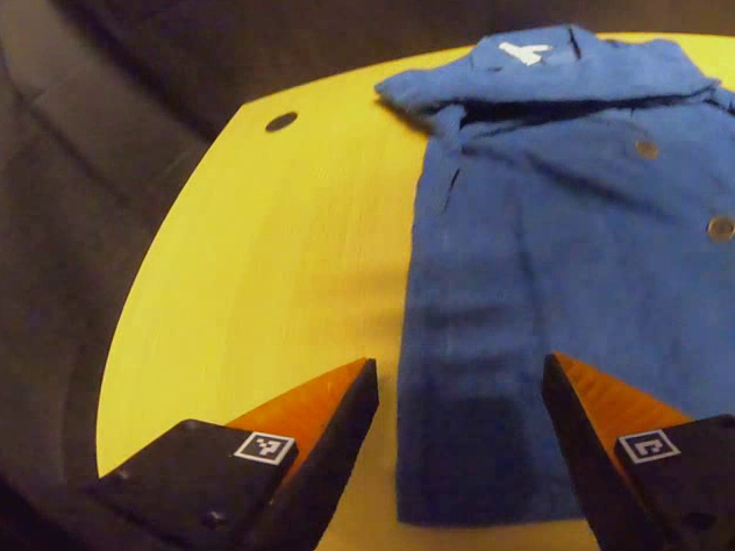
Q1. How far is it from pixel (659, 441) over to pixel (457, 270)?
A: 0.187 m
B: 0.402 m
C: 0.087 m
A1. A

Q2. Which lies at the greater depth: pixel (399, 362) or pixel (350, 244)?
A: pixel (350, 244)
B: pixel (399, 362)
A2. A

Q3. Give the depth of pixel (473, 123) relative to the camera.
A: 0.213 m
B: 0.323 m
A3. B

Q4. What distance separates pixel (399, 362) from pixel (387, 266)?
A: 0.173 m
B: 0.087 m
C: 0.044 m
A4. B

